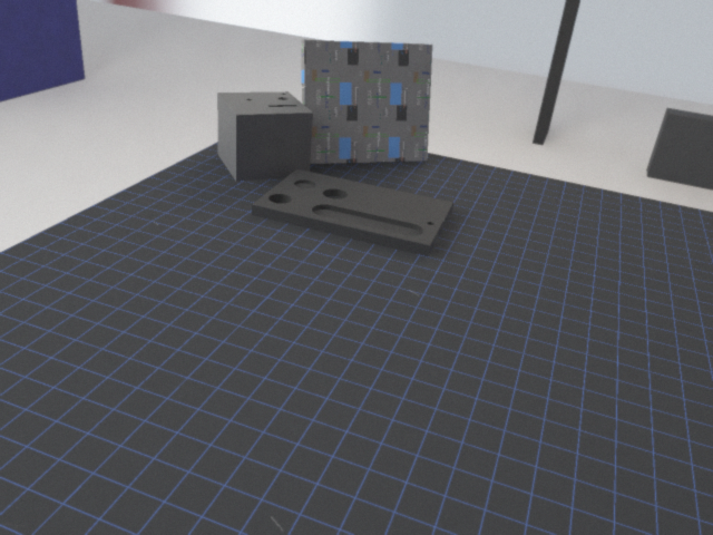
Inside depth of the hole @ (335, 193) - 0.7 centimetres
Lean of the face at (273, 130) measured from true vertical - 0 deg
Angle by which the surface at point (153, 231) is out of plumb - 90 deg
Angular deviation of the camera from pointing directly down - 61 deg
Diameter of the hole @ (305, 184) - 2.1 centimetres
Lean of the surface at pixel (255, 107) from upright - 90 deg
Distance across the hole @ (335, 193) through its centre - 2.4 centimetres
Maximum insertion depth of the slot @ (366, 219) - 0.5 centimetres
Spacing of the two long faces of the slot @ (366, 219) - 2.5 centimetres
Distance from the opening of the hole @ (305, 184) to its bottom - 0.3 centimetres
